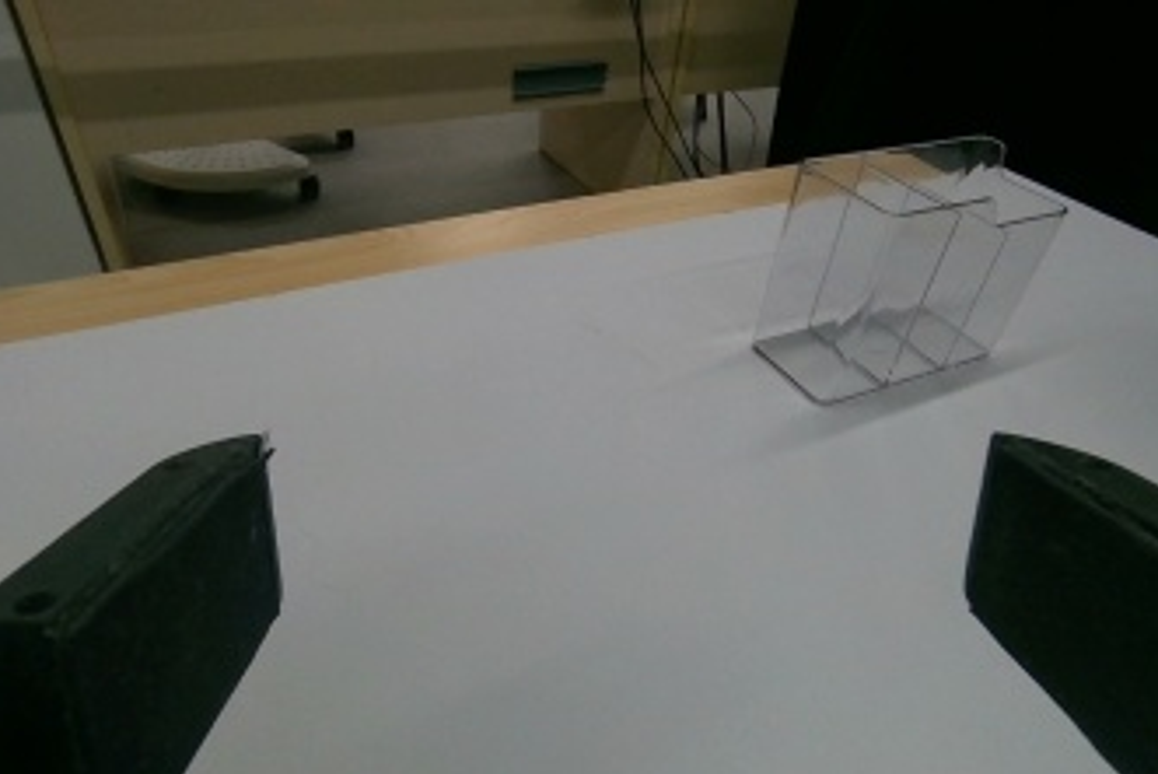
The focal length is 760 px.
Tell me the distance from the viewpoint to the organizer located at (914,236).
31.6 cm.
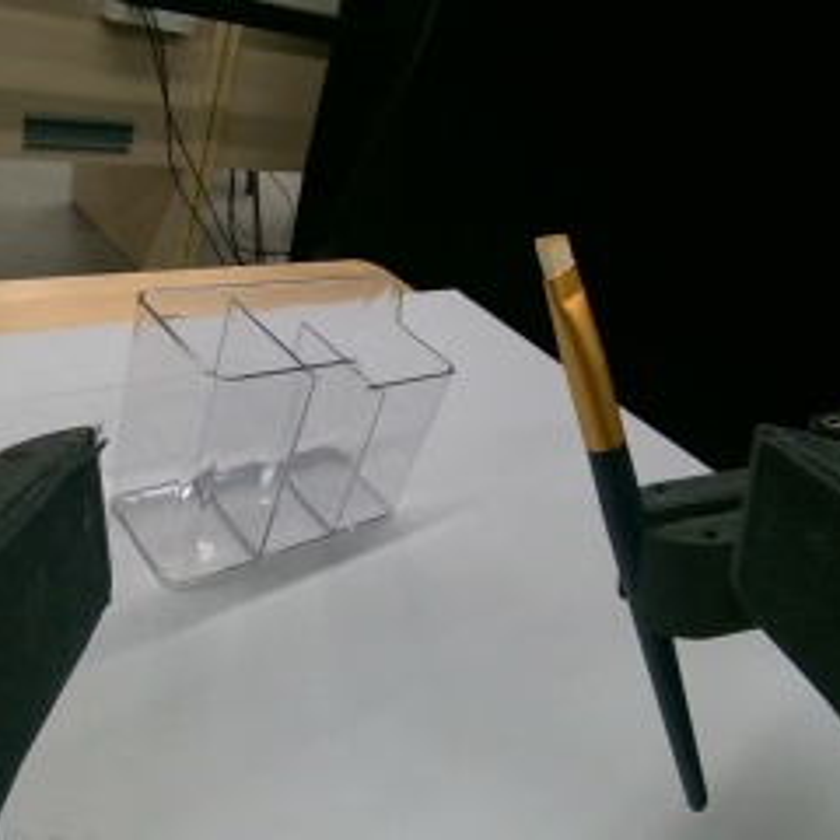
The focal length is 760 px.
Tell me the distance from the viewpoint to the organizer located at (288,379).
26.6 cm.
